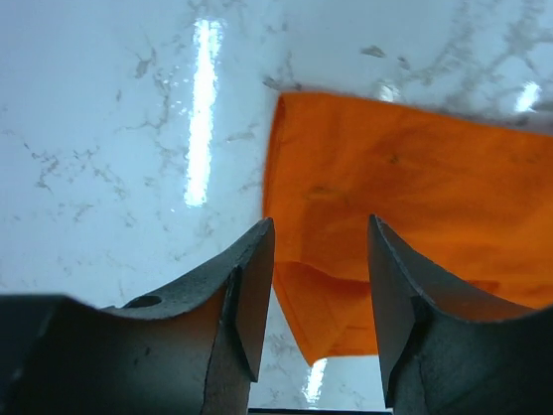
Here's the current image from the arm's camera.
Only counting the approach direction, the orange cloth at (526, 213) is forward of the fingertip plane by 5.6 centimeters.
In the photo, the orange cloth is found to the right of the gripper.
